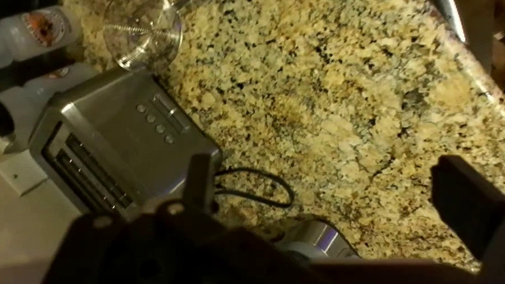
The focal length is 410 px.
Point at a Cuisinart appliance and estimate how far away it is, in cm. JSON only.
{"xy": [115, 141], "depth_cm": 63.1}
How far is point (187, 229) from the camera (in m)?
0.11
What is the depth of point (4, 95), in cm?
68.5
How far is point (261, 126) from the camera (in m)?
0.71
